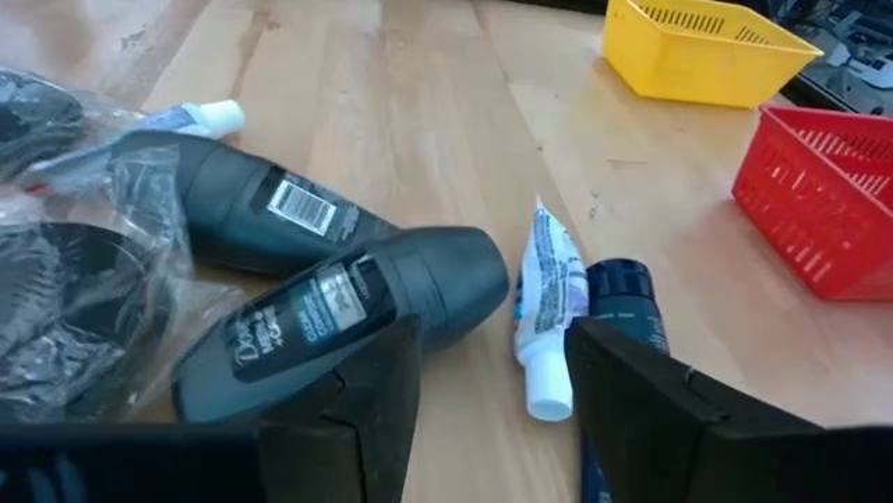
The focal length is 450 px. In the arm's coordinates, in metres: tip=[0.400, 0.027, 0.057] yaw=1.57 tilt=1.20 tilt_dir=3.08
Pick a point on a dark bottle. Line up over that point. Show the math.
Dark bottle: at (429, 273)
Spot straight below the gripper: (451, 446)
Error right in the image ≈ -0.014 m
Error up in the image ≈ 0.037 m
Image right, in the arm's axes = (cos(yaw), sin(yaw)) = (cos(1.57), sin(1.57)) = (0.001, 1.000)
Image up, in the arm's axes = (-sin(yaw), cos(yaw)) = (-1.000, 0.001)
Move = error right × image right + error up × image up = -0.014 × (0.001, 1.000) + 0.037 × (-1.000, 0.001) = (-0.037, -0.014) m
New position = tip + move = (0.400, 0.027) + (-0.037, -0.014) = (0.363, 0.013) m
Distance to move = √((-0.037)² + (-0.014)²) = 0.040 m
Lined up to begin with (within 0.02 m)? 0.040 ≥ 0.02, so no
